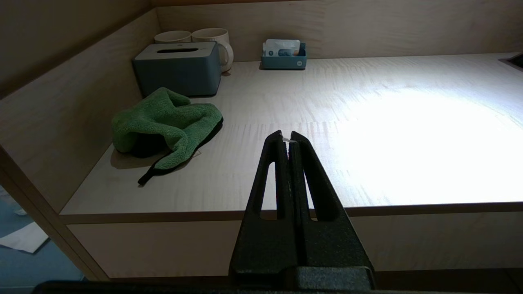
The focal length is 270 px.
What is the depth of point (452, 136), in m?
0.442
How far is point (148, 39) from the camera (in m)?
0.612
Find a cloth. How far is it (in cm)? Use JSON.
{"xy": [167, 122], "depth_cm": 42.4}
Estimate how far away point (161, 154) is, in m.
0.434
